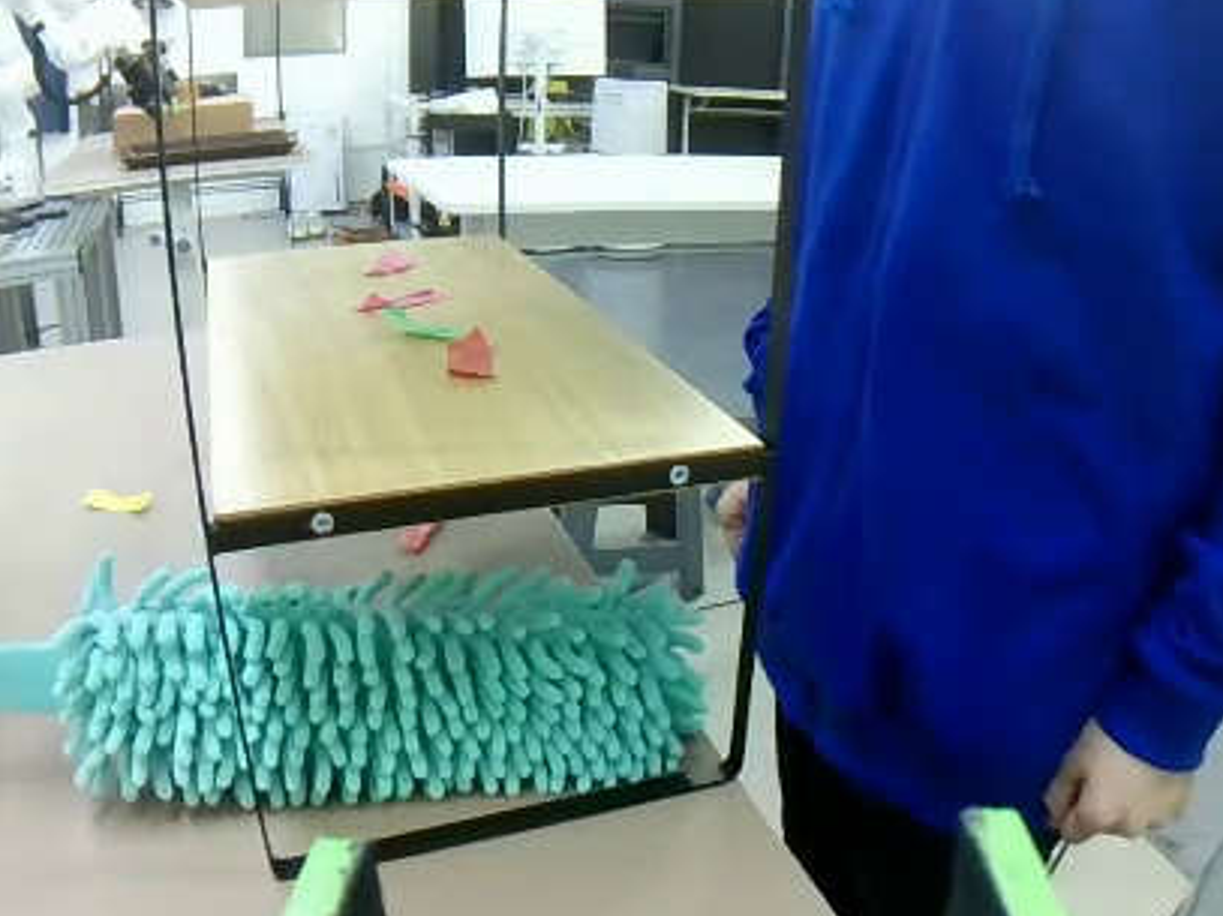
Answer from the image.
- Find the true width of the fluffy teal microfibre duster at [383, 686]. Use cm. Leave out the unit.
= 10.0
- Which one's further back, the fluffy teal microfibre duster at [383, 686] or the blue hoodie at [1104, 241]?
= fluffy teal microfibre duster
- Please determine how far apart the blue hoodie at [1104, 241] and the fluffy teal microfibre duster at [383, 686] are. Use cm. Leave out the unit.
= 34.2
